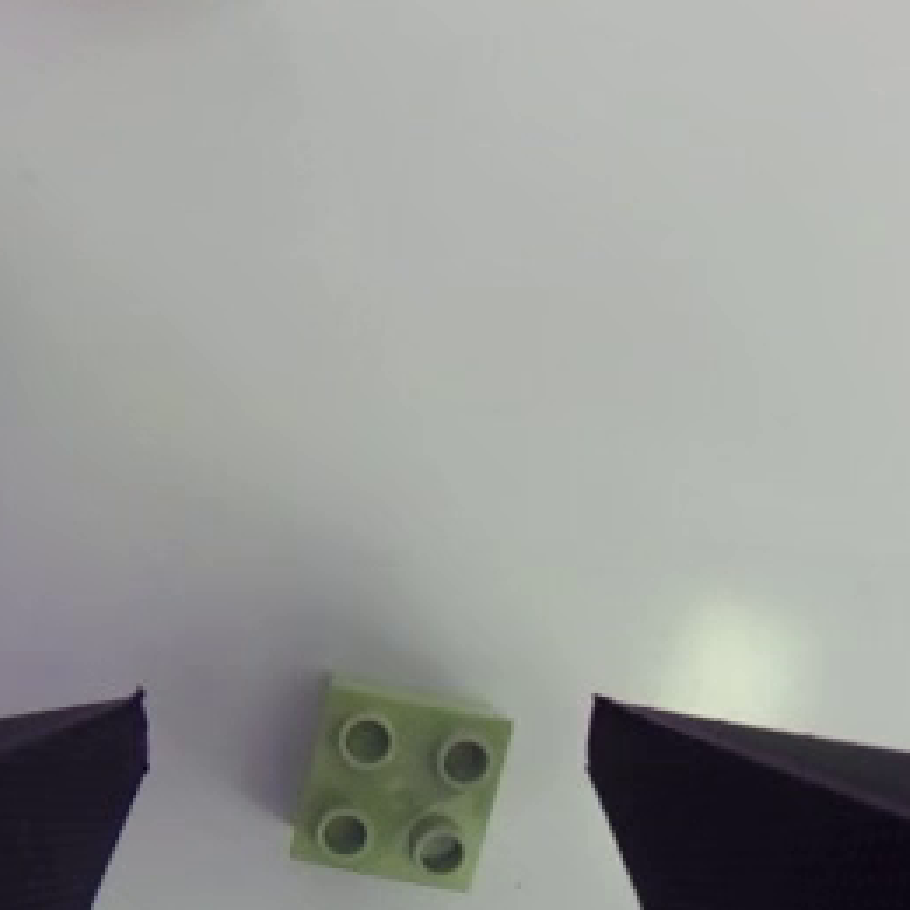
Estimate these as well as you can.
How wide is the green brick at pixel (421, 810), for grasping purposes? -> about 1.2 inches
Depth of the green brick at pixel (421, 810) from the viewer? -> about 5.0 inches
